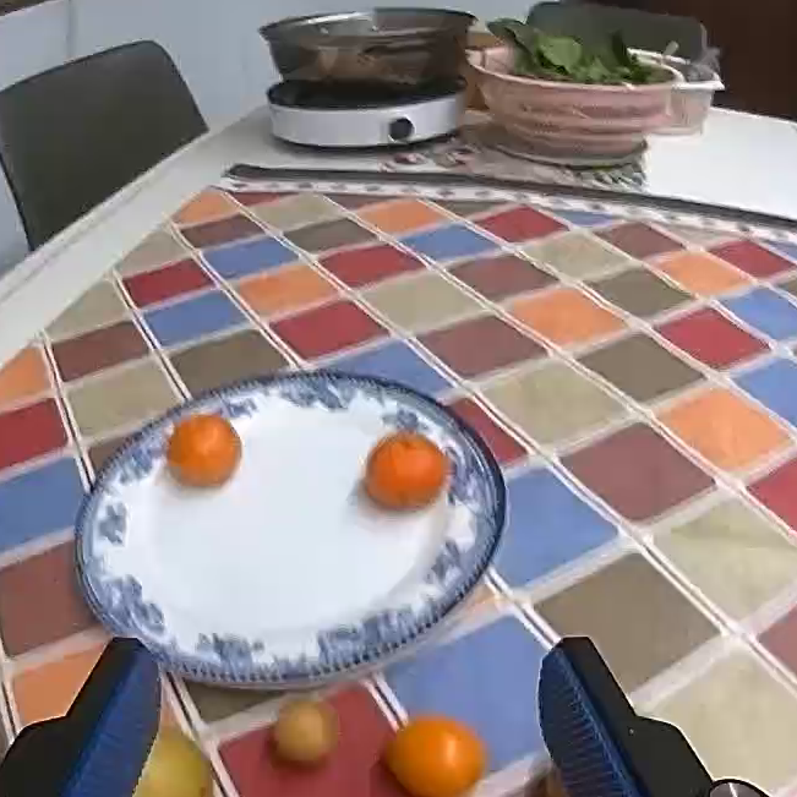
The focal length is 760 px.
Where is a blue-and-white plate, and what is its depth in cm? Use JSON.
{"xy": [266, 579], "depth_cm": 35.5}
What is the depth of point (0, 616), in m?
0.349
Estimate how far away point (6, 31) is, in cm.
112.7
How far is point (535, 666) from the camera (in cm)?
30.9
